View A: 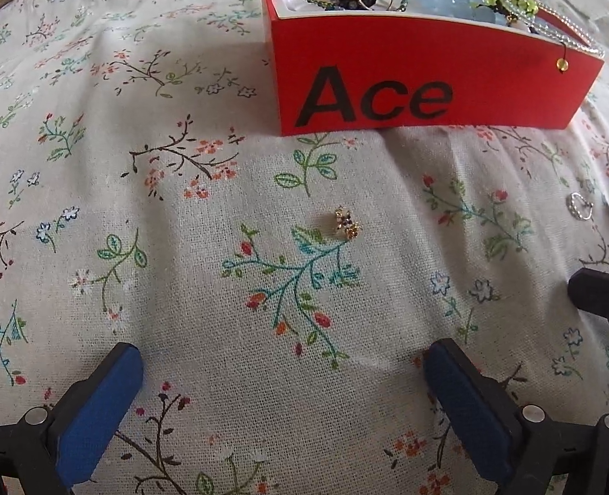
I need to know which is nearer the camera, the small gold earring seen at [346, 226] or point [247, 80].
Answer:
small gold earring seen at [346, 226]
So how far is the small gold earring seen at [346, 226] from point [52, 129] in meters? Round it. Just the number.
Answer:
0.17
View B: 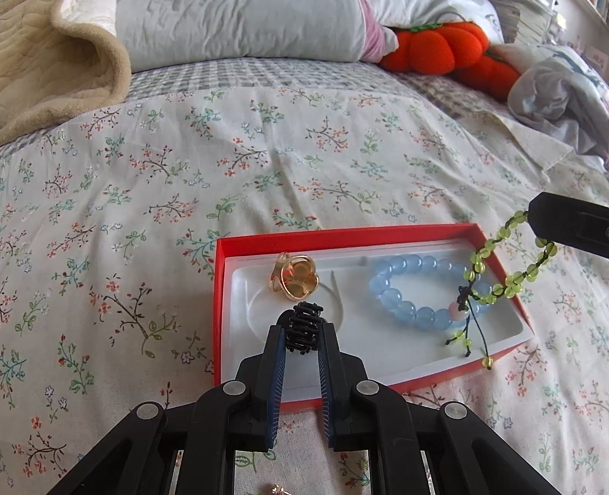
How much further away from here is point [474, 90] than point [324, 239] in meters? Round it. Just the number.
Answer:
0.41
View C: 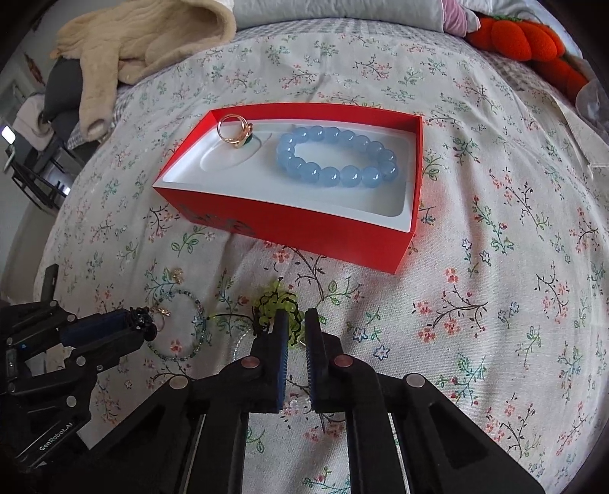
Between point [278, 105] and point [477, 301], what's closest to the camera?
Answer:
point [477, 301]
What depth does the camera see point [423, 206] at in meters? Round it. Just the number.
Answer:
0.16
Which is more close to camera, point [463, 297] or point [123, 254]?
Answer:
point [463, 297]
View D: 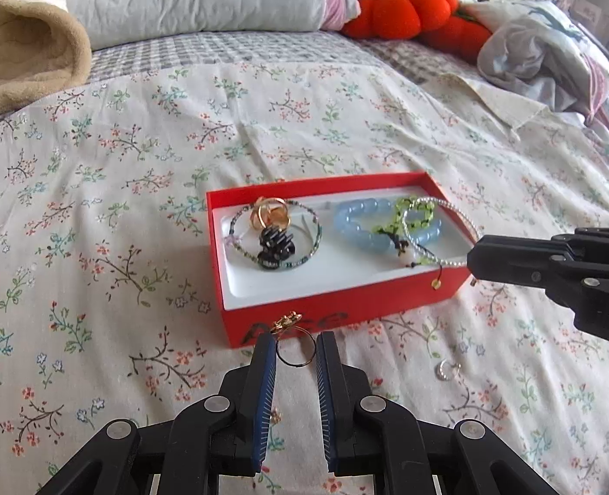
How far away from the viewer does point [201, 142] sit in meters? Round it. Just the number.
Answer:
0.35
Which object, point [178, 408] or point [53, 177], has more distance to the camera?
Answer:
point [53, 177]
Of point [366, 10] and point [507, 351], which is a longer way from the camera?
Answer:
point [366, 10]
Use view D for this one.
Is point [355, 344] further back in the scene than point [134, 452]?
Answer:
Yep
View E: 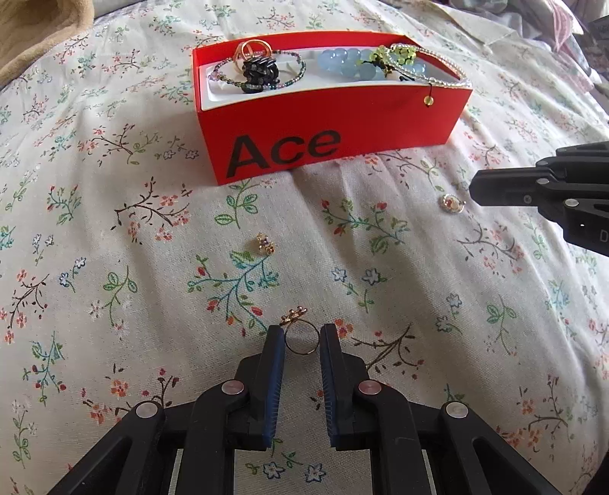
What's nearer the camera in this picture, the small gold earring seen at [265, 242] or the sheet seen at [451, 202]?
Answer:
small gold earring
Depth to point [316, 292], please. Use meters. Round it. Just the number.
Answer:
0.14
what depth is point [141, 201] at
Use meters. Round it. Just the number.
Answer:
0.15
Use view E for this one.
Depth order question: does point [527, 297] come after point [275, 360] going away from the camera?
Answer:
Yep
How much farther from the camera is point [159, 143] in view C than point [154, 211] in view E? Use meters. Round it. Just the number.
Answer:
0.12
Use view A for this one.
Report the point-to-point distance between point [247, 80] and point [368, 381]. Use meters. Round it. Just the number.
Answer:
0.15
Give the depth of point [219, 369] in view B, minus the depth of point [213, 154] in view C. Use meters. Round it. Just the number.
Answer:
-0.06
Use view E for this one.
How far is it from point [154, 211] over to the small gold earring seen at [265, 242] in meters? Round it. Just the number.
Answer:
0.07
